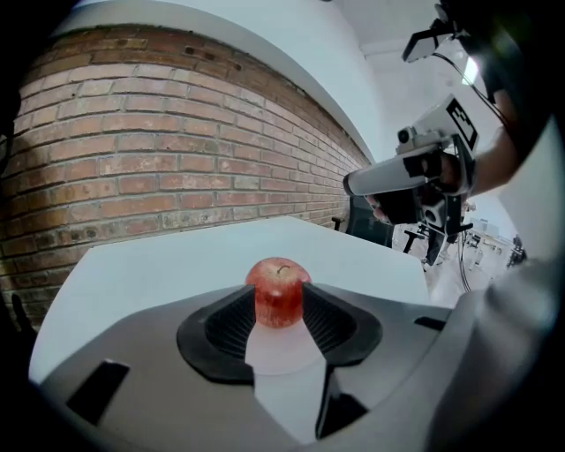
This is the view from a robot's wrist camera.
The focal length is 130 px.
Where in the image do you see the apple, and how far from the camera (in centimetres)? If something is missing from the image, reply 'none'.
(278, 290), 10.9 centimetres
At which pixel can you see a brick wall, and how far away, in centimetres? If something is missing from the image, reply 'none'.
(177, 160), 30.4 centimetres
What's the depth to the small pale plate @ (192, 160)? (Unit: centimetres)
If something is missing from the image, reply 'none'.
none
